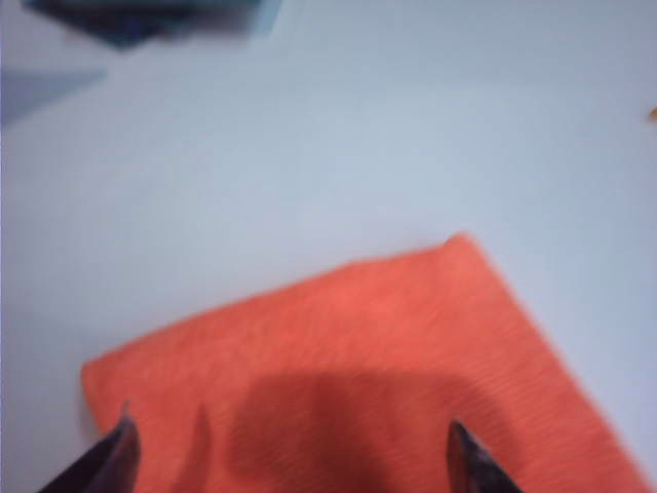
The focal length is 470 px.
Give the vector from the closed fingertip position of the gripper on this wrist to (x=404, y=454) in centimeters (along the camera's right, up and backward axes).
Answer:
(2.9, -2.4, -4.0)

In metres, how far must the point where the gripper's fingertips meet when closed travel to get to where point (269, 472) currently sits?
0.051

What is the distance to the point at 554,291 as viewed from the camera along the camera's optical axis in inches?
7.13

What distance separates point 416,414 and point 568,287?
0.279 ft

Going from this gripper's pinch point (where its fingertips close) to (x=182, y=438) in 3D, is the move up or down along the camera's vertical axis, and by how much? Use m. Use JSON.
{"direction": "down", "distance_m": 0.021}

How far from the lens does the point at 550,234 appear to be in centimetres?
19.6

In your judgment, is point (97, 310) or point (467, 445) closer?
point (467, 445)

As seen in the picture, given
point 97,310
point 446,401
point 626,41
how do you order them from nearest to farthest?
point 446,401 → point 97,310 → point 626,41

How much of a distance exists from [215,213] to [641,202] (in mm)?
188

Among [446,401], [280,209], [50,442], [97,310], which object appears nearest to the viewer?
[446,401]

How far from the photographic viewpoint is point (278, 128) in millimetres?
247

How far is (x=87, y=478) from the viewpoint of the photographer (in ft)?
0.264

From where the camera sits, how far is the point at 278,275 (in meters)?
0.194

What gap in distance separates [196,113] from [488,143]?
0.156 meters

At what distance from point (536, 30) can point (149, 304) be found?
26.4 centimetres

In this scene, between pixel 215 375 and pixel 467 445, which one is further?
pixel 215 375

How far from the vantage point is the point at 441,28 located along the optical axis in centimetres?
28.9

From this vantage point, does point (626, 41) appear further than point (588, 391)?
Yes

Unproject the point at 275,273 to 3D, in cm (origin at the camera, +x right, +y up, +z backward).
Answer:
(-2.5, -1.2, -19.5)

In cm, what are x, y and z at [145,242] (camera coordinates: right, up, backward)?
(-8.5, 0.1, -20.9)

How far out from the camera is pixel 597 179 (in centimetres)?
21.1

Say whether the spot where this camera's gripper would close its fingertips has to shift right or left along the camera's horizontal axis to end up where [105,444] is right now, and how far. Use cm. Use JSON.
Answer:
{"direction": "left", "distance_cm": 3.4}

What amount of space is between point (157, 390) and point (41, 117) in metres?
0.200

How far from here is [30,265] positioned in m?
0.207

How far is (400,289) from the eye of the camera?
16.0 centimetres

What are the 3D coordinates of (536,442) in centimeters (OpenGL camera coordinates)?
(5.9, -5.7, -13.6)

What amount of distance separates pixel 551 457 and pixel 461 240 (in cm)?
7.5
